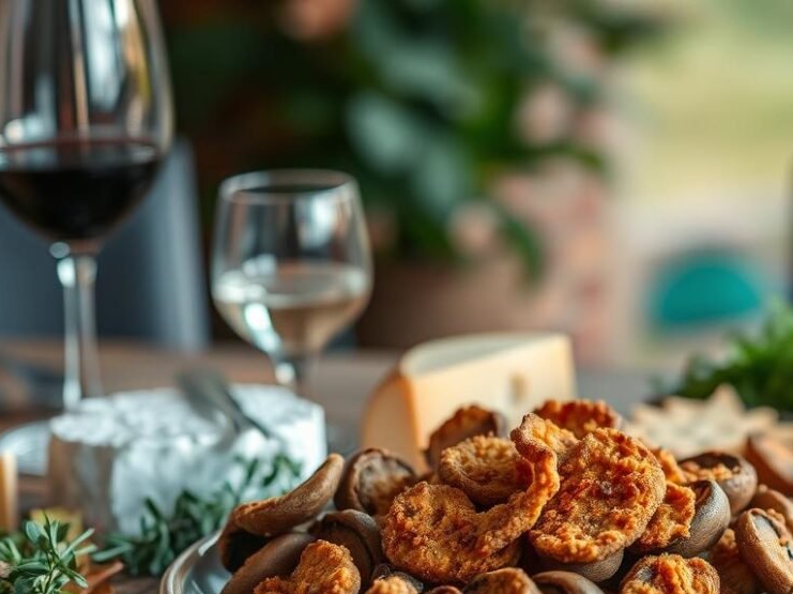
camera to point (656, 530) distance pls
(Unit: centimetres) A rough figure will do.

95cm from the camera.

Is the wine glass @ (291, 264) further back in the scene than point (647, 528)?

yes

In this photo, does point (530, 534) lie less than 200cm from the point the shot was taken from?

yes

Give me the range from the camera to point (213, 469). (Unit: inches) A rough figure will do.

44in.

